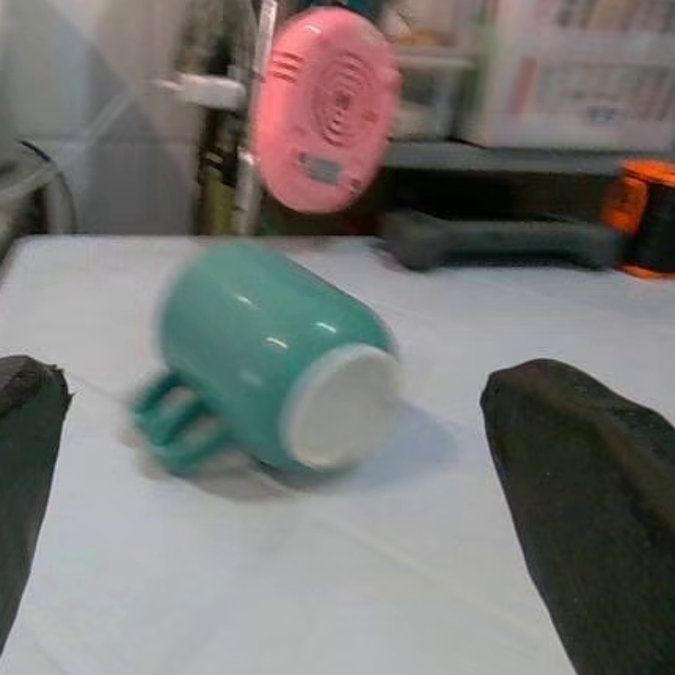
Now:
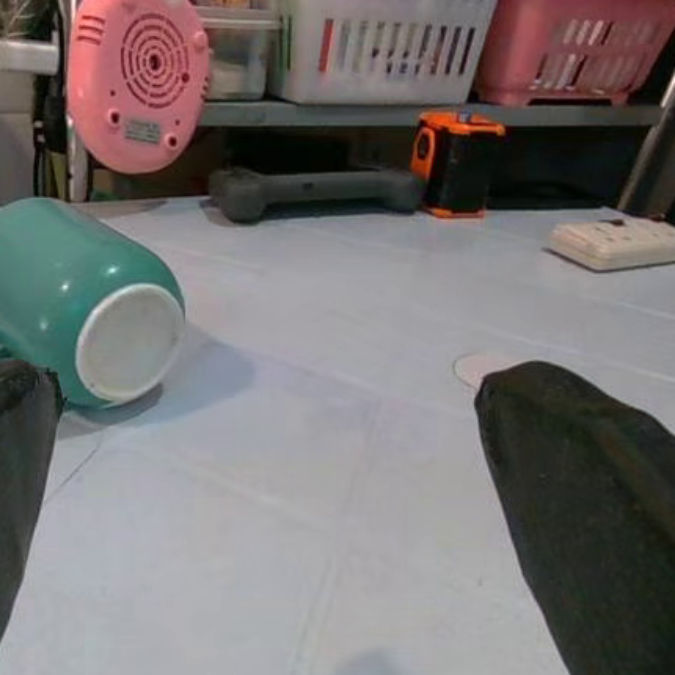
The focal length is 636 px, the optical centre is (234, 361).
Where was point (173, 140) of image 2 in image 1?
[355, 181]
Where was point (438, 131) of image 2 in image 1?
[650, 183]
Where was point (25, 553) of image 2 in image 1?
on the gripper
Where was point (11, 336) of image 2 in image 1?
[212, 387]
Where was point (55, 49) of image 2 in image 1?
[240, 85]
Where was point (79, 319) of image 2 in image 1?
[289, 377]
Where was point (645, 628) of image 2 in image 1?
on the gripper
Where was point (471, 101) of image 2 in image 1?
out of view
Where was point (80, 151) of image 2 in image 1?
[256, 187]
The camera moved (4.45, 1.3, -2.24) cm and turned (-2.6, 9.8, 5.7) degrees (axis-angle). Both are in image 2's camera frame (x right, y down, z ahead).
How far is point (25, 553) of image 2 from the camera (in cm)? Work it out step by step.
Match in image 1: it moves with the camera, so can't triangulate
Depth ≈ 8.8 cm
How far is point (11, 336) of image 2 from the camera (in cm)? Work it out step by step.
Match in image 1: (212, 387)
Lens distortion: small
Corrected for the turn = (212, 387) rotated by (2.6, -9.8, -5.7) degrees = (103, 366)
Parallax in x = 103 − 11 = 92 px
Pixels from centre = 103 − 234 = -131 px
Depth = (focal length × move right − pixels from centre × move ahead) / parallax = (636 × 4.45 − (-131) × (-2.24)) / 92 = (2830.2 − 293.44) / 92 = 2536.76 / 92 = 27.6 cm
